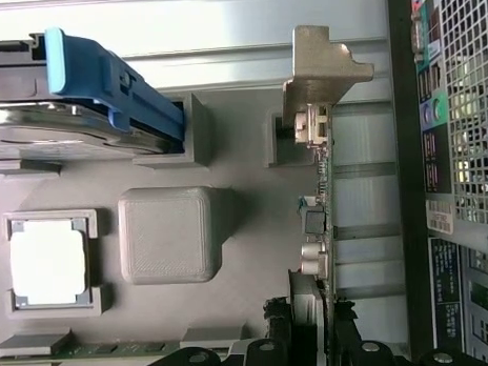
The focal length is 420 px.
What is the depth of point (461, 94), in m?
0.197
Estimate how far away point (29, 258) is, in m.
0.245
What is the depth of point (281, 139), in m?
0.231
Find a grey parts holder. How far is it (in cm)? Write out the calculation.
Position in the image: (175, 228)
Endpoints: (176, 187), (176, 282)
Size in pixels = 282 − 187 = 95 px
Physical size ≈ 2.8 cm
Depth = focal length × physical size / size in pixels = 420 × 2.8 / 95 = 12.4 cm
